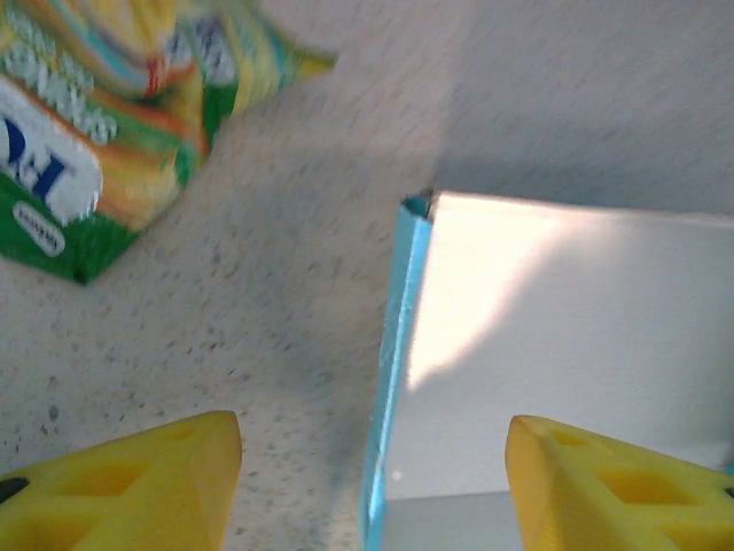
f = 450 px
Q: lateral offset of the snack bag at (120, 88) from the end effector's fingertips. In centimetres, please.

Left 10.3 cm

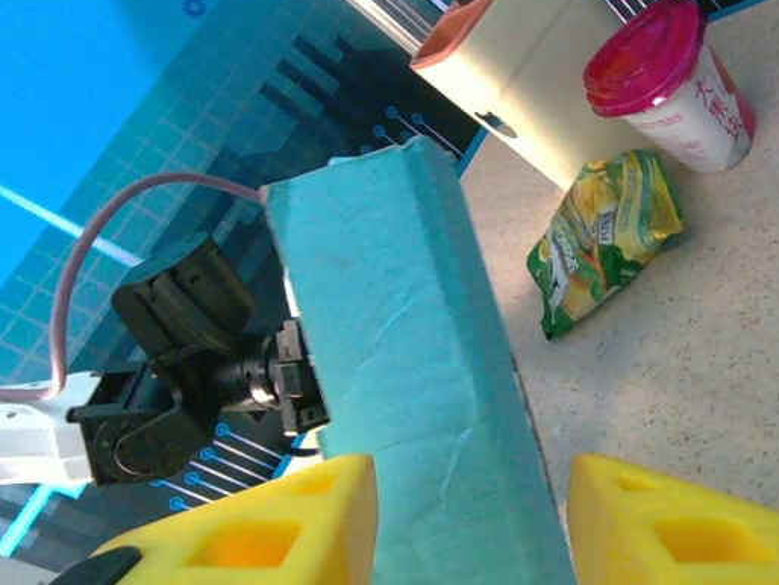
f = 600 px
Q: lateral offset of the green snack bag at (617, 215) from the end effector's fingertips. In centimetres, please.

Right 10.8 cm

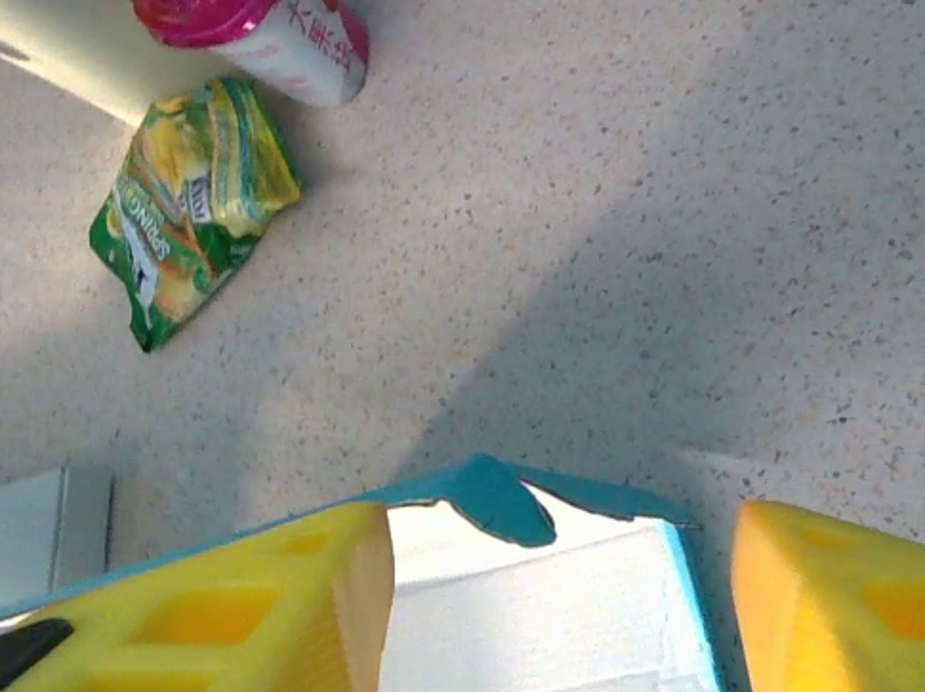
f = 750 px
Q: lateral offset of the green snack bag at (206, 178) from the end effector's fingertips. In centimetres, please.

Left 18.8 cm

